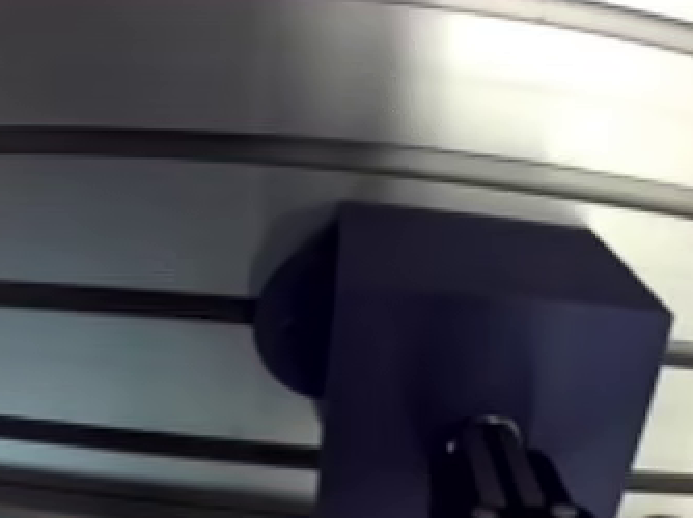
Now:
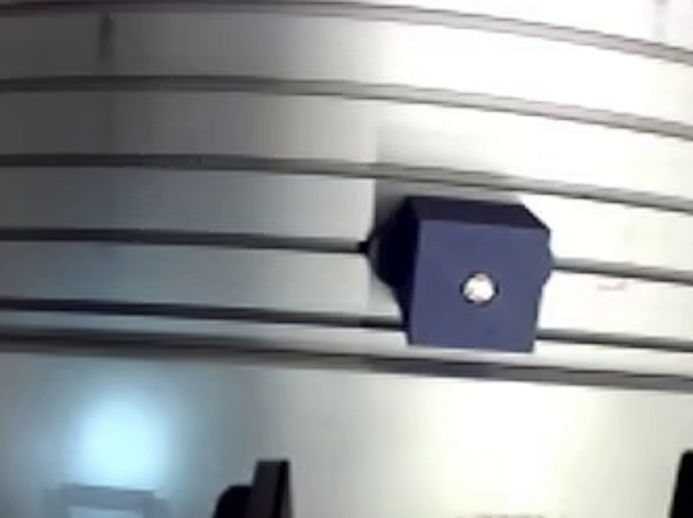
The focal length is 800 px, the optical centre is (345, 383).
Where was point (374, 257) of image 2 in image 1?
[266, 332]
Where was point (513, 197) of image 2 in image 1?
[565, 211]
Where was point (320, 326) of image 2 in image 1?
[173, 456]
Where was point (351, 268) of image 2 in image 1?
[224, 351]
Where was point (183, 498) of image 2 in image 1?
out of view
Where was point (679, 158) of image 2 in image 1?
out of view
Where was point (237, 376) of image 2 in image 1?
out of view
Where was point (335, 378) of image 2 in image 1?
out of view
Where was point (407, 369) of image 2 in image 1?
out of view
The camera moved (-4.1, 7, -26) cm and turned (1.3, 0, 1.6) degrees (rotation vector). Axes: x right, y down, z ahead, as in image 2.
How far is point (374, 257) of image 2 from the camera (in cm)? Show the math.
In image 1: (266, 332)
Lens distortion: small
Corrected for the turn = (266, 332) rotated by (-1.3, 0, -1.6) degrees = (265, 352)
Disparity in x = 265 - 374 = -109 px
Pixels from centre = 265 - 345 = -80 px
Depth = (focal length · move right - pixels from centre · move ahead) / disparity = (800 · (-4.1) - (-80) · (-26)) / (-109) = (-3280 - 2080) / (-109) = -5360 / (-109) = 49.2 cm
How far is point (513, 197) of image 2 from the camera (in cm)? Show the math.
In image 1: (565, 211)
Lens distortion: too large to triangulate
Depth by eye ≈ 48.8 cm
